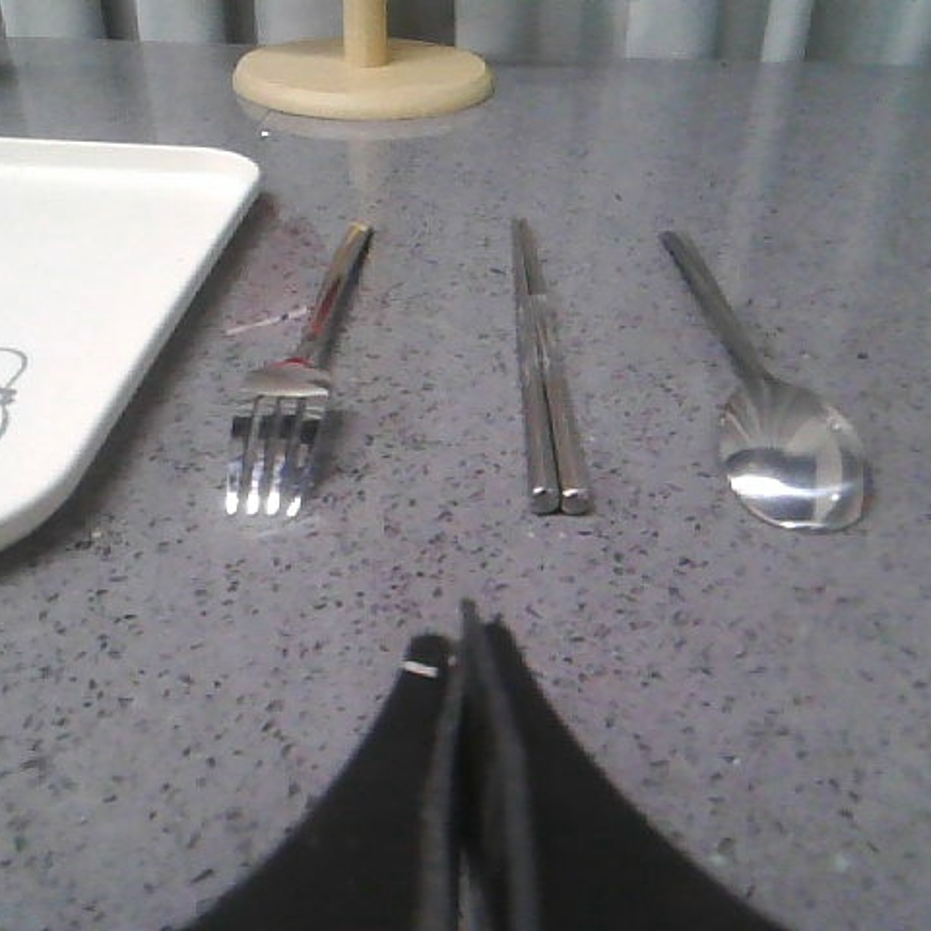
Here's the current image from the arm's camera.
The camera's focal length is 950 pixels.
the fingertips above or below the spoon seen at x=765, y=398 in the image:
Below.
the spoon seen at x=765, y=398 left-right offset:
Right by 8.7 centimetres.
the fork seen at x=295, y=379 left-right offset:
Left by 4.4 centimetres.
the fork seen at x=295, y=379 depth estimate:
25.2 centimetres.
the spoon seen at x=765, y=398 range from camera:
27.6 centimetres.
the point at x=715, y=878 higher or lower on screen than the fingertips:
Lower.
